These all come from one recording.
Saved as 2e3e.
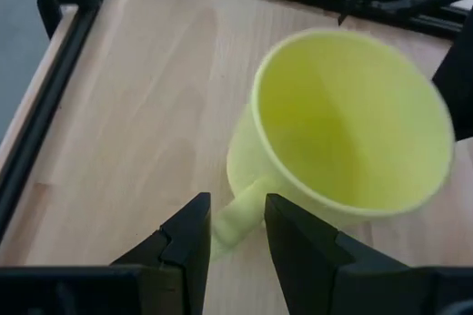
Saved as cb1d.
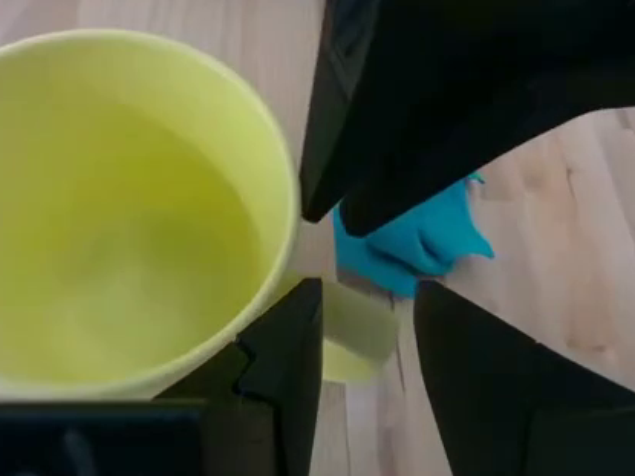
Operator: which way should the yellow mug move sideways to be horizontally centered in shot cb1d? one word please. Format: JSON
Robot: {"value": "right"}
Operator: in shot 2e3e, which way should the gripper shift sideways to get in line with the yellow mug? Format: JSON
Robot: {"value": "right"}
